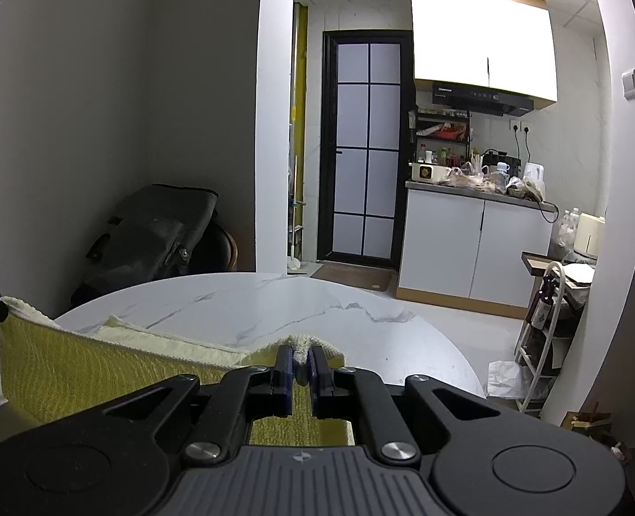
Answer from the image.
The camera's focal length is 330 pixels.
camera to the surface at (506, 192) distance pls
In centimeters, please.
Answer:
186.4 centimeters
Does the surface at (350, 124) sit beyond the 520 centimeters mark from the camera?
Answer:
No
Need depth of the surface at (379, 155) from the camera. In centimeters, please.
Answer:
254.7 centimeters
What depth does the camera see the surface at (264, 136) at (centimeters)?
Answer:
96.8 centimeters
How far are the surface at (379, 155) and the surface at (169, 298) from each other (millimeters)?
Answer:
2352 millimeters
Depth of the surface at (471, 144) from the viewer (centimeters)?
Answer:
217.7 centimeters
